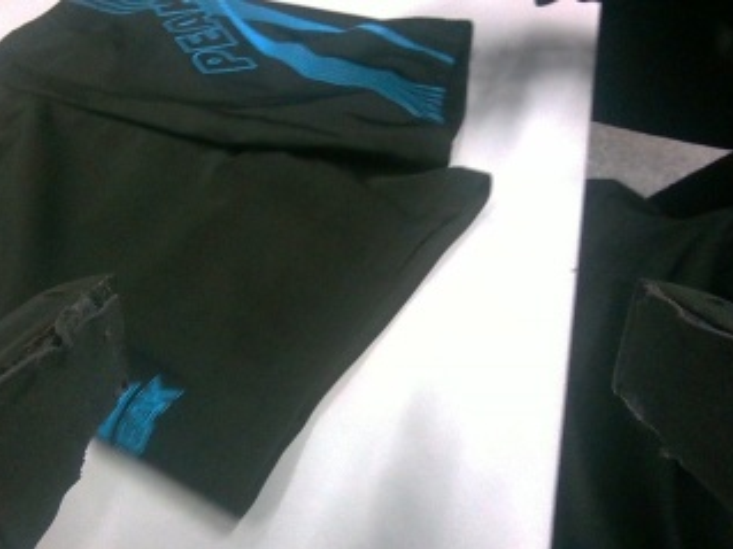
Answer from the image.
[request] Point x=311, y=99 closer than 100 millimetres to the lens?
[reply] no
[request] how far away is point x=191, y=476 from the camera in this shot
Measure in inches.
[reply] 6.0 inches
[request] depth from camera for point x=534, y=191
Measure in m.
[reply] 0.290 metres
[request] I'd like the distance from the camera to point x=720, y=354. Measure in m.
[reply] 0.072 metres
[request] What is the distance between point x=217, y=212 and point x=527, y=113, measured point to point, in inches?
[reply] 9.0 inches
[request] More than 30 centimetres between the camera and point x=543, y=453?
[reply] no
